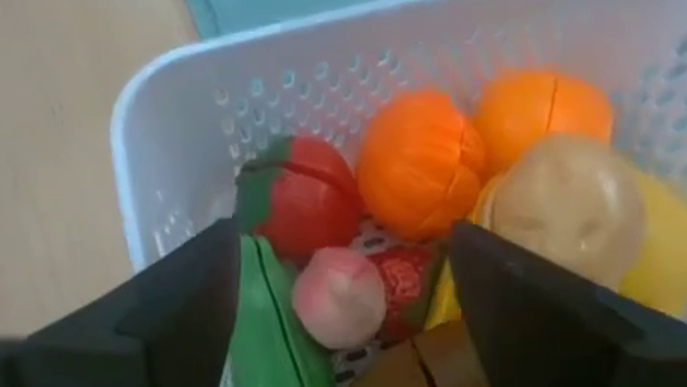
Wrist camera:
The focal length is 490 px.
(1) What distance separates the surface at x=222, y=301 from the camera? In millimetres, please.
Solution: 86 millimetres
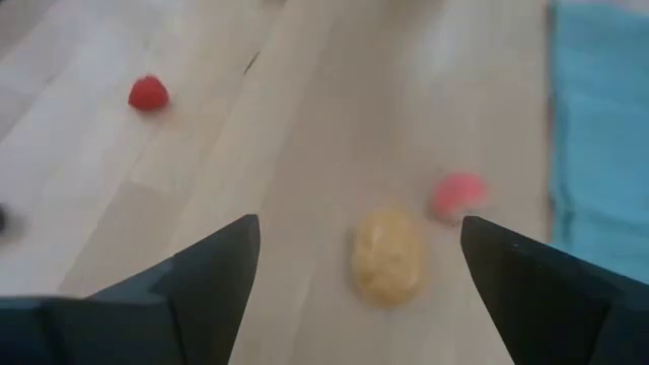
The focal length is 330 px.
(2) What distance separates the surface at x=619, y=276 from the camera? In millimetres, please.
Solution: 65 millimetres
